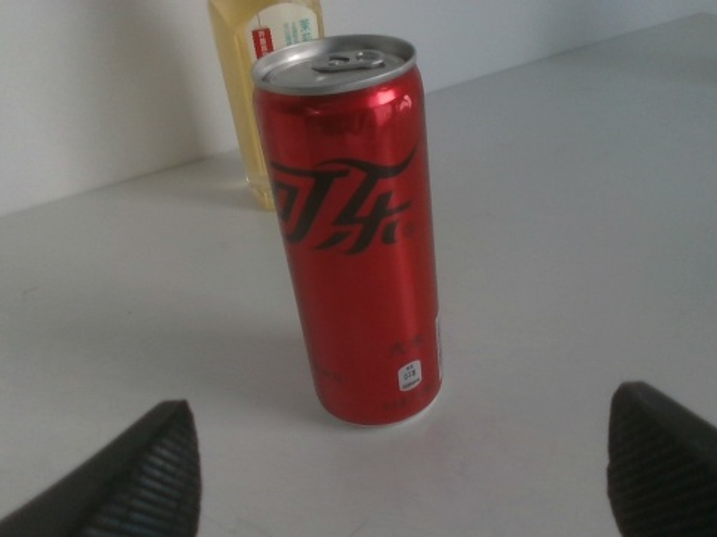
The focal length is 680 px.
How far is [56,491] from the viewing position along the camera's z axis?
0.293ft

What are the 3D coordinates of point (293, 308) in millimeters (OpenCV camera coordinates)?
(-34, 21, 357)

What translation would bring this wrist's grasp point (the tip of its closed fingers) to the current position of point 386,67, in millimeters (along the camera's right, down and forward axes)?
(0, -93, 88)

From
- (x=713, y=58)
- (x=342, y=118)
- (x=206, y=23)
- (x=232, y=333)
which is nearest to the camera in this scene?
(x=342, y=118)

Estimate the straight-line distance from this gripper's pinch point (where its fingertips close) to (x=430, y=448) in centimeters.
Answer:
15.3

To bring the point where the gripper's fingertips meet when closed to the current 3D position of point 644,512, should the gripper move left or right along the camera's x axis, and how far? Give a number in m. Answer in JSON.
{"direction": "right", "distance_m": 0.035}

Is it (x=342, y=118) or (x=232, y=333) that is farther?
(x=232, y=333)

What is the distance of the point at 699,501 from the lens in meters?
0.09

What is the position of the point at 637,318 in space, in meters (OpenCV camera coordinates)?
(0.133, 0.024, 0.320)

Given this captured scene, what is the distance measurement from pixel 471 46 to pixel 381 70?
17.26 inches

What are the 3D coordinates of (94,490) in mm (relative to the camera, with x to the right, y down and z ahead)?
(-34, 28, 88)

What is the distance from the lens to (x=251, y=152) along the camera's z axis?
44.9 cm

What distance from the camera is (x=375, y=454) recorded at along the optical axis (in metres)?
0.27

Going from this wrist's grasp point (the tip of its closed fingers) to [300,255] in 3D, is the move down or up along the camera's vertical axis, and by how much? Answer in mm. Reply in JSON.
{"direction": "up", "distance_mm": 36}

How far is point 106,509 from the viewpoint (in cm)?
8.6

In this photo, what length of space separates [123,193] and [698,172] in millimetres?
407

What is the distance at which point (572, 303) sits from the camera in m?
0.34

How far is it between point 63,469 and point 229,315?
111 mm

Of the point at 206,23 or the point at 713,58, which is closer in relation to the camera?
the point at 206,23

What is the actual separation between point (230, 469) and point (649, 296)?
217 mm

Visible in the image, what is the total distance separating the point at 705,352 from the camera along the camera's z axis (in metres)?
0.29

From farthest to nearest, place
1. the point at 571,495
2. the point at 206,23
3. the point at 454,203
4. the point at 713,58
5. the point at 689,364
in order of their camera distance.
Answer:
1. the point at 713,58
2. the point at 206,23
3. the point at 454,203
4. the point at 689,364
5. the point at 571,495

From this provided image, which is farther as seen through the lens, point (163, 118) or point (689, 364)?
point (163, 118)

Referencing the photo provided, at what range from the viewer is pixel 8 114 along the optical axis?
0.47 metres

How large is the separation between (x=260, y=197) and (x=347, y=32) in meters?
0.18

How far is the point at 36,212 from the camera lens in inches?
19.44

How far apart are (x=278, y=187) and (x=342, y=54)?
0.160 feet
